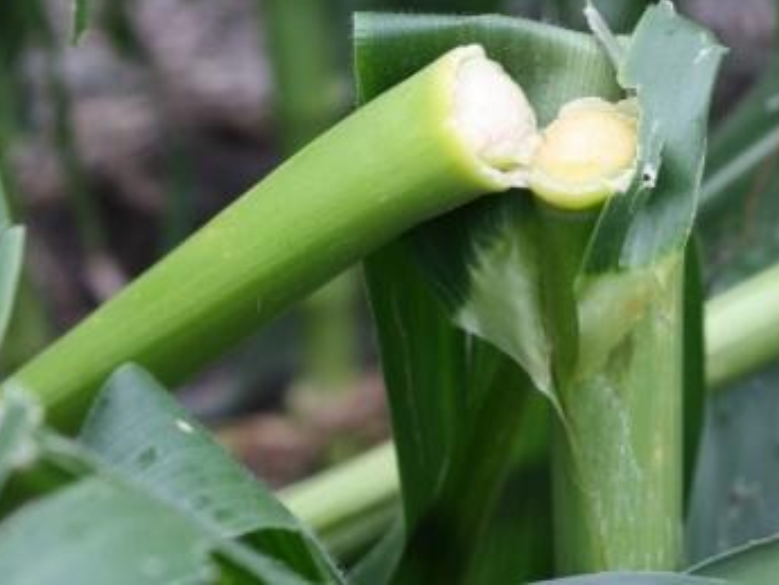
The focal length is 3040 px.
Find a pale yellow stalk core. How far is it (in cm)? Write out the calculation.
Location: (493, 116)
Endpoints: (464, 48), (522, 184)
Span in pixels = √((522 - 464)² + (184 - 48)²) = 148 px
Physical span ≈ 2.1 cm
Distance from the camera = focal length × physical span / span in pixels = 3040 × 2.1 / 148 = 43.1 cm
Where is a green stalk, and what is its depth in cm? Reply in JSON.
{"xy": [768, 310], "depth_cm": 57.5}
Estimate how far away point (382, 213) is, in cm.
43.7
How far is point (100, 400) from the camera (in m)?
0.45
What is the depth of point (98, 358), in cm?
46.2
